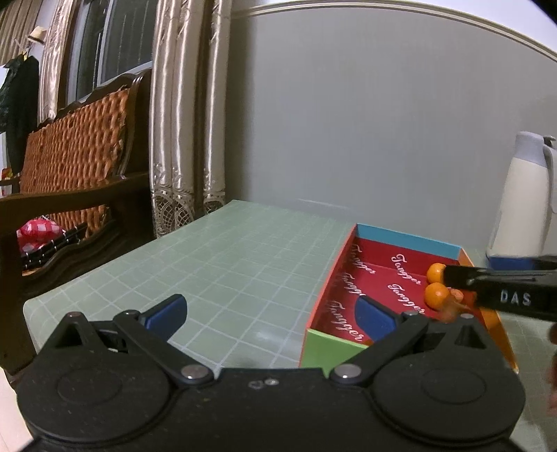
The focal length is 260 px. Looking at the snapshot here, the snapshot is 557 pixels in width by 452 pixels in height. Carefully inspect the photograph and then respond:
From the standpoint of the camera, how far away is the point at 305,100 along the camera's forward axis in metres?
0.548

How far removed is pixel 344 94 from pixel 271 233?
14.21 inches

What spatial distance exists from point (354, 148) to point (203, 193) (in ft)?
1.244

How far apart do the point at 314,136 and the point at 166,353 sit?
1.918ft

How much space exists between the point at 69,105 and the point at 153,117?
849 mm

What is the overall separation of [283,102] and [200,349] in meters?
0.567

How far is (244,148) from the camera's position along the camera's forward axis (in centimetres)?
65.3

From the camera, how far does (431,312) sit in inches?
10.00

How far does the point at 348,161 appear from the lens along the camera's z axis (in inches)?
21.84

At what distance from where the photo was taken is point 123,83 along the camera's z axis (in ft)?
2.127

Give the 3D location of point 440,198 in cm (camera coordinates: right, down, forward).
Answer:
(37.3, -8.5, 48.7)

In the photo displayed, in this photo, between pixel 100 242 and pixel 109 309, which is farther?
pixel 100 242

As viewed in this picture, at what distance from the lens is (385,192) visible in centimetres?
54.0

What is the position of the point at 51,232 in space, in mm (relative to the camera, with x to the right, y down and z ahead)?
(-688, -12, 585)

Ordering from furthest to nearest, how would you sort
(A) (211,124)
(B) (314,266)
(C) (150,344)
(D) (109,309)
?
1. (A) (211,124)
2. (B) (314,266)
3. (D) (109,309)
4. (C) (150,344)

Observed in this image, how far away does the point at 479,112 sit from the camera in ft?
1.250

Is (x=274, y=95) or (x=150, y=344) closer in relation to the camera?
(x=150, y=344)

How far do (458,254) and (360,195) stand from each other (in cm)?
30.4

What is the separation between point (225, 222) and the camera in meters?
0.495

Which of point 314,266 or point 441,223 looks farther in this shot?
point 441,223

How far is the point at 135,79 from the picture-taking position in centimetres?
57.3

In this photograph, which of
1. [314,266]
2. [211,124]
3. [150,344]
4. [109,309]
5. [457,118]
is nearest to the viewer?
[150,344]

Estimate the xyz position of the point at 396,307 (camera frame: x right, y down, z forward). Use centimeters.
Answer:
(14.1, 8.2, 26.4)
